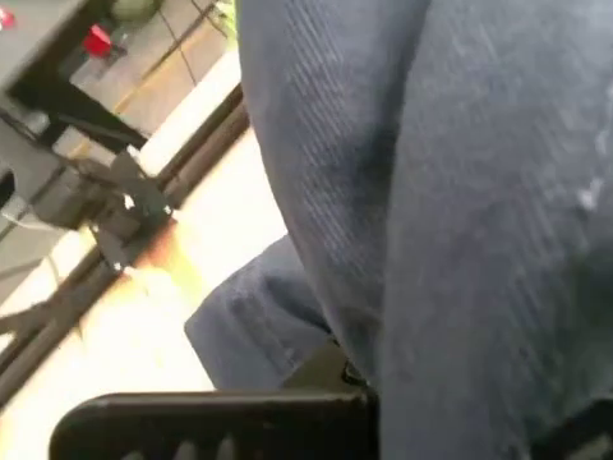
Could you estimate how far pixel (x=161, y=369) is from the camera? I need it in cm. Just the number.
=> 53.4
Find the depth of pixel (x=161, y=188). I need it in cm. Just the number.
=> 67.3
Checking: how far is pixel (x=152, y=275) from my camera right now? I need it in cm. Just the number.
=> 61.5
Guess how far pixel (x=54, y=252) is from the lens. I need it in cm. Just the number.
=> 77.7
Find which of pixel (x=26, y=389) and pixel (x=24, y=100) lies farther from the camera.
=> pixel (x=24, y=100)
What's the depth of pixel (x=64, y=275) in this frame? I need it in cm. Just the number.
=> 73.1
